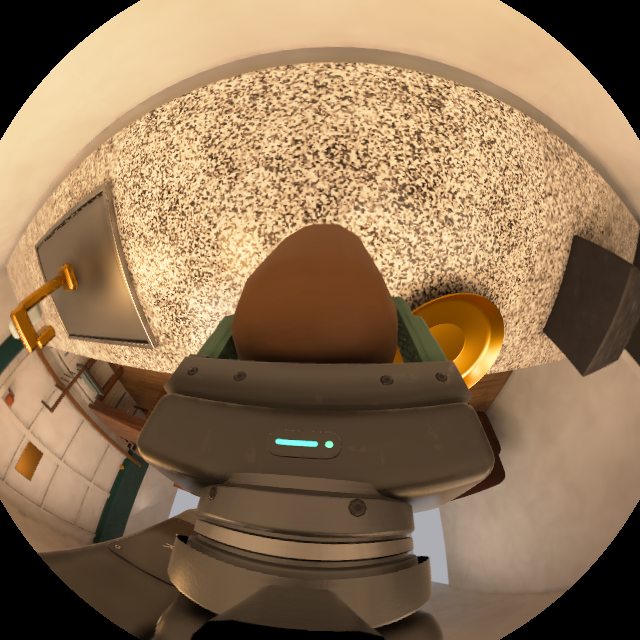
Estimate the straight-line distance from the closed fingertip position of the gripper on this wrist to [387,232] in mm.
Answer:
265

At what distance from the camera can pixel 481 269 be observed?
0.37 metres

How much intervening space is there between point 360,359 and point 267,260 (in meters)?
0.07

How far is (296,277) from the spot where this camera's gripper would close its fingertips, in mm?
81

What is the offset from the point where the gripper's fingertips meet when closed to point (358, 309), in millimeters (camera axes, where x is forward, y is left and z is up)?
(-83, -12, -5)

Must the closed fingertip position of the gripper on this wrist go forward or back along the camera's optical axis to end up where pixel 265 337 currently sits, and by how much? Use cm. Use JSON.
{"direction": "back", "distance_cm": 8.0}

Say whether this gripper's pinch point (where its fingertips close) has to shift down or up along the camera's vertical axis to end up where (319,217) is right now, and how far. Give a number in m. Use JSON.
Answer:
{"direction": "up", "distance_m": 0.164}

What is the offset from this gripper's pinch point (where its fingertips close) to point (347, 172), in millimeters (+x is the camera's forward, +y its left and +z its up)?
(139, -42, 231)

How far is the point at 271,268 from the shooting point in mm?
97

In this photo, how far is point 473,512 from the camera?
1746mm

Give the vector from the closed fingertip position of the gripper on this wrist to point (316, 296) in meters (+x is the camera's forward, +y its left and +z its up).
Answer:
(-0.082, 0.004, -0.001)

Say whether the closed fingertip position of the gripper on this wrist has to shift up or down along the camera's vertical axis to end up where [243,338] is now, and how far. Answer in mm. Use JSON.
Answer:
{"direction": "down", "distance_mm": 17}

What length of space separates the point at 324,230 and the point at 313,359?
10.4 centimetres

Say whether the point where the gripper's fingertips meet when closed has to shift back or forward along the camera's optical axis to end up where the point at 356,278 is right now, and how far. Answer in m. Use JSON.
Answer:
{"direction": "back", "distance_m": 0.077}

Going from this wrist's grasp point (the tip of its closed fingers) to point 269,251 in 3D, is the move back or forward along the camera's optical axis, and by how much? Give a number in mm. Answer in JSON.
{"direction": "forward", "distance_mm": 219}

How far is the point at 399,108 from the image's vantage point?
0.751 ft

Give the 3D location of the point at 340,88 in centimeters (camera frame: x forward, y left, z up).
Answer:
(21.7, -3.3, 37.7)

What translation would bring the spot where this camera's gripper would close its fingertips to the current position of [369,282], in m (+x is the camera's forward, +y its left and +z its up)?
(-0.074, -0.018, 0.006)

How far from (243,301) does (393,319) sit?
6.8cm

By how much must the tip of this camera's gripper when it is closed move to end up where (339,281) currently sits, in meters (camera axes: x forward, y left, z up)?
(-0.080, -0.005, 0.005)
